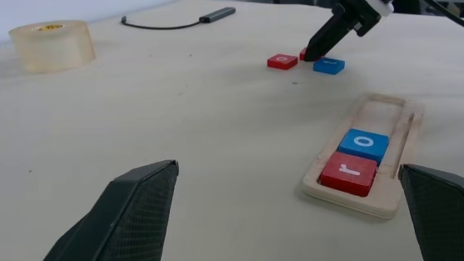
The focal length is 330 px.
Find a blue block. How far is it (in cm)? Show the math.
Position in the image: (367, 145)
Edge pixels: (344, 138), (385, 150)
Size in the image = sqrt((385 - 344)^2 + (150 - 138)^2) = 43 px
True size ≈ 3.5 cm
Distance = focal length * true size / size in the image = 330 * 3.5 / 43 = 26.9 cm
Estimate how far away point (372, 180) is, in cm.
23.8
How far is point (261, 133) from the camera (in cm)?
31.3
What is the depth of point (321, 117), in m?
0.336
